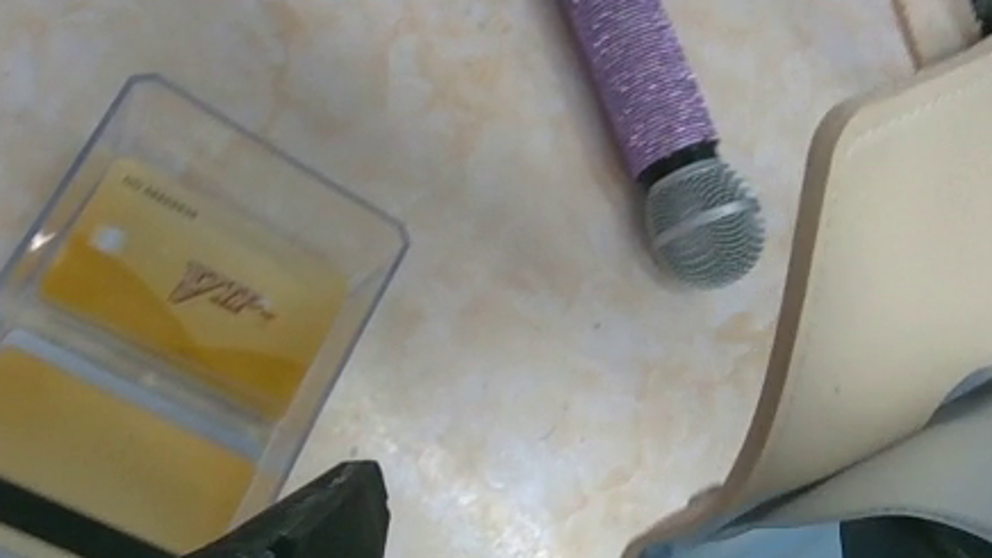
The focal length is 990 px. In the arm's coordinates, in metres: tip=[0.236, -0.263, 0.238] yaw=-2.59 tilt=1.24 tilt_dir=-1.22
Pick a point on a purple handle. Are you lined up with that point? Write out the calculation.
Purple handle: at (647, 83)
Going straight down, the gripper lands at: (605, 494)
Error right in the image ≈ 0.125 m
Error up in the image ≈ 0.222 m
Image right, in the arm's axes = (cos(yaw), sin(yaw)) = (cos(-2.59), sin(-2.59)) = (-0.852, -0.524)
Image up, in the arm's axes = (-sin(yaw), cos(yaw)) = (0.524, -0.852)
Move = error right * image right + error up * image up = 0.125 * (-0.852, -0.524) + 0.222 * (0.524, -0.852) = (0.010, -0.255) m
Target = tip + move = (0.236, -0.263) + (0.010, -0.255) = (0.246, -0.518) m
Distance to move = sqrt(0.010^2 + (-0.255)^2) = 0.255 m
Lined up (within 0.02 m)? 0.255 >= 0.02, so no
